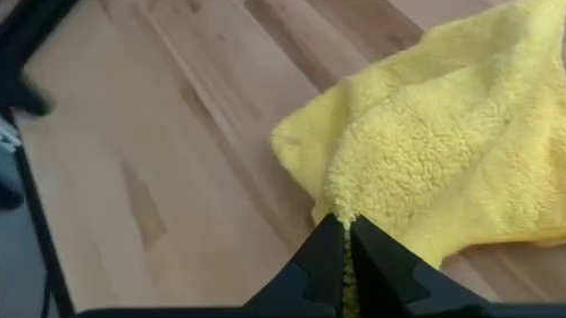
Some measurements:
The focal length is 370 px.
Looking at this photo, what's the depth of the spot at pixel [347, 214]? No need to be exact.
approximately 102 millimeters
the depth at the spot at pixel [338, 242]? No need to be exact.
approximately 84 millimeters
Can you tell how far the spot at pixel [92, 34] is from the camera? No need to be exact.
approximately 455 millimeters
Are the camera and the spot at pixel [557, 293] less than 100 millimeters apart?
no
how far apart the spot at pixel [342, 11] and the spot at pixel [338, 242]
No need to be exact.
approximately 261 millimeters
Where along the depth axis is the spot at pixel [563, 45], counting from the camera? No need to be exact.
approximately 220 millimeters
